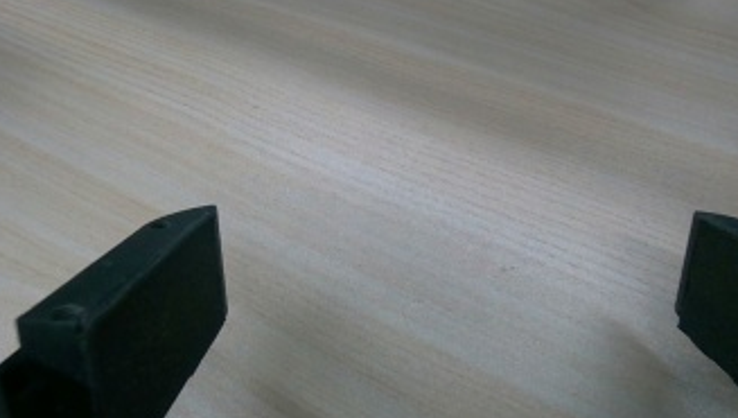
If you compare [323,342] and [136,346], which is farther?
[323,342]

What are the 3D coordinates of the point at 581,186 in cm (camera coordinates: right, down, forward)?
(5.4, -0.6, 12.2)

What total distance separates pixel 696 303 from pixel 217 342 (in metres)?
0.09

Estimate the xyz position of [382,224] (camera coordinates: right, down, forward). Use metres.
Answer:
(0.004, 0.004, 0.122)

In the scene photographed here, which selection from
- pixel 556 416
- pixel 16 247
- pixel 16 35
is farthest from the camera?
pixel 16 35

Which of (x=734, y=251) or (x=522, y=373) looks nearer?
(x=734, y=251)

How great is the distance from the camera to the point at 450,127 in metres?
0.14

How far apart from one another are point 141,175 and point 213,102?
3.0 cm

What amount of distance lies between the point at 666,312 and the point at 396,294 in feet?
0.20

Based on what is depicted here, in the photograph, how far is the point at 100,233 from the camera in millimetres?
130

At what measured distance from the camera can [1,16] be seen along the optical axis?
0.609 ft

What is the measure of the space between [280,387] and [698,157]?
4.66 inches

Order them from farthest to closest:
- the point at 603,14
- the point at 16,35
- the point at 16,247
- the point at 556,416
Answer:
the point at 16,35 → the point at 603,14 → the point at 16,247 → the point at 556,416

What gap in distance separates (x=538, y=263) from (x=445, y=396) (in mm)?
37

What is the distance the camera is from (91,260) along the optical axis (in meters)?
0.12

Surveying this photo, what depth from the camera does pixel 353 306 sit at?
0.367ft

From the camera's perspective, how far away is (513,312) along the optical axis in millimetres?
107

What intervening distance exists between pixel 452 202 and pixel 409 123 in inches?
1.15

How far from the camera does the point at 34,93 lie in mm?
161

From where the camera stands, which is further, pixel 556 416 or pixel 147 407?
pixel 556 416

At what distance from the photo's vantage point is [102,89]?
0.521 feet

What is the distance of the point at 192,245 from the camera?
0.07 meters

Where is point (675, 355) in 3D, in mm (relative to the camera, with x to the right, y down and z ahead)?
(64, 31, 98)
